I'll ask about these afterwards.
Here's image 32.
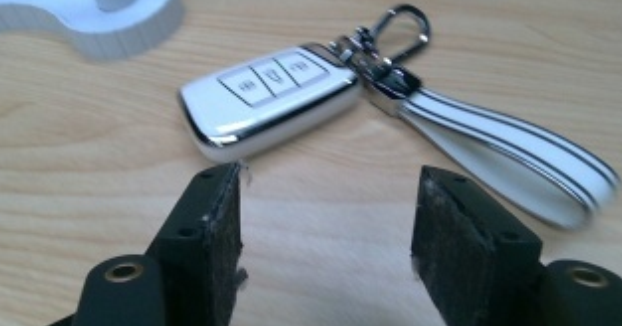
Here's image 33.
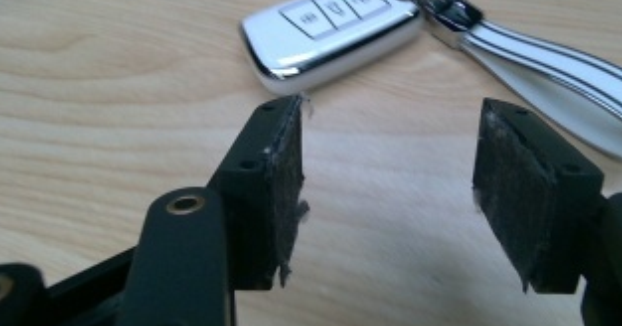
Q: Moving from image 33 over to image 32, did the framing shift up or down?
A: Up.
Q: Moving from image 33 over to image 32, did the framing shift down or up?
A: Up.
